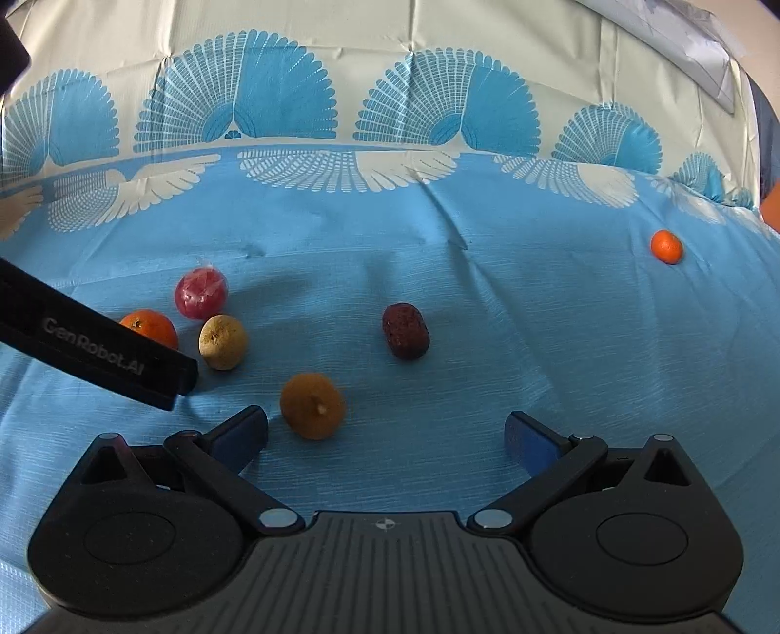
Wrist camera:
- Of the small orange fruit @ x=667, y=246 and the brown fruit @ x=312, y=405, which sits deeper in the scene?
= small orange fruit
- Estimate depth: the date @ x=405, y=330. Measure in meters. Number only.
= 0.18
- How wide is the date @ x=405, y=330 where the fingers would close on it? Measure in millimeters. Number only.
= 21
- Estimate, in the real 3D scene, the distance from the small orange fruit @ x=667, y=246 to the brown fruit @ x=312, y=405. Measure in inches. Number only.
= 14
